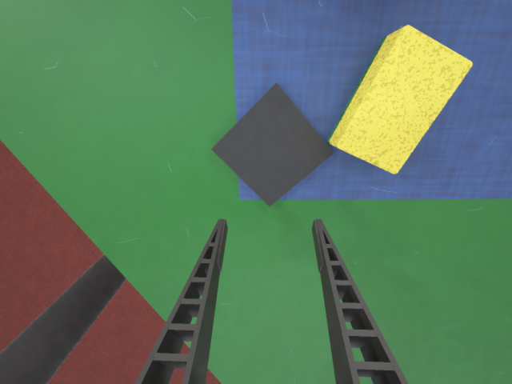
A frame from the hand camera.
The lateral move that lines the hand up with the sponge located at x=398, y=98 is 92 mm to the right.
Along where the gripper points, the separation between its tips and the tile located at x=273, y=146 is 86 mm.
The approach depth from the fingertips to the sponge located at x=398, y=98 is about 80 mm.
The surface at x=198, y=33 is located 158 mm from the end effector's fingertips.
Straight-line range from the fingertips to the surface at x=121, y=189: 166 mm.
